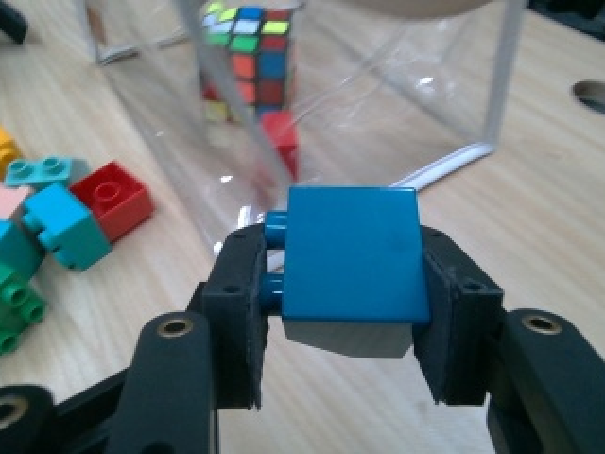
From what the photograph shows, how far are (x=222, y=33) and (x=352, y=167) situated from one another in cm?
11.6

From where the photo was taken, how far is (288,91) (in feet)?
0.89

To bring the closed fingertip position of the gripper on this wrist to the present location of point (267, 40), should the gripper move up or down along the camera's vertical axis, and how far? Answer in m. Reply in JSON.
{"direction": "up", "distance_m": 0.122}

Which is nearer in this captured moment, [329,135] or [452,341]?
[452,341]

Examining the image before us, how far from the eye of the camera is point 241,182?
25.3 cm

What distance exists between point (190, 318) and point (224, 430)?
0.12 meters

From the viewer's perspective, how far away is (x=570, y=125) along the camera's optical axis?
304 millimetres

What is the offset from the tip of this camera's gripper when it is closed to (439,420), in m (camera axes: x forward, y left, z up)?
(0.061, -0.050, -0.073)

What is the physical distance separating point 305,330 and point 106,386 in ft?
0.13

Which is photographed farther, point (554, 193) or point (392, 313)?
point (554, 193)

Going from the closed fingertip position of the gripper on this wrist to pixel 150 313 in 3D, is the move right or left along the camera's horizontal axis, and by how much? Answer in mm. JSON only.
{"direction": "left", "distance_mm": 82}

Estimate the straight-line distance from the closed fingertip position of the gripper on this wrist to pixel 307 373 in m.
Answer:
0.09

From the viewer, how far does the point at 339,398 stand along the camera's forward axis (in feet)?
0.58

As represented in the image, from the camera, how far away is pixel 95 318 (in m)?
0.20

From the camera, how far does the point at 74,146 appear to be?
26.9 cm

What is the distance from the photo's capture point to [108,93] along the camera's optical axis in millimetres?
305

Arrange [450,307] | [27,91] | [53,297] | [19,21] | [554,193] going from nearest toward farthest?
[450,307]
[53,297]
[554,193]
[27,91]
[19,21]

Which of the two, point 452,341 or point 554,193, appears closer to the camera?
point 452,341

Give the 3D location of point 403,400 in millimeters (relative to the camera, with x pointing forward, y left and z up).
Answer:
(178, -44, -75)

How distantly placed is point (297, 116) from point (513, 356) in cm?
25.5

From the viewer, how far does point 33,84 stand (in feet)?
1.02

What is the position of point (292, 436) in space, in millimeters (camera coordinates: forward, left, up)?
(167, 4, -86)

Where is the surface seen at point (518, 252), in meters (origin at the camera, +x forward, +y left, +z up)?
(0.230, -0.121, -0.014)

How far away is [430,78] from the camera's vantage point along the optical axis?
335mm

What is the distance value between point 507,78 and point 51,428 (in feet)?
0.89

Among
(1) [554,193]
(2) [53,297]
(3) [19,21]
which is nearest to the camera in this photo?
(2) [53,297]

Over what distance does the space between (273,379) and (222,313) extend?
0.12 meters
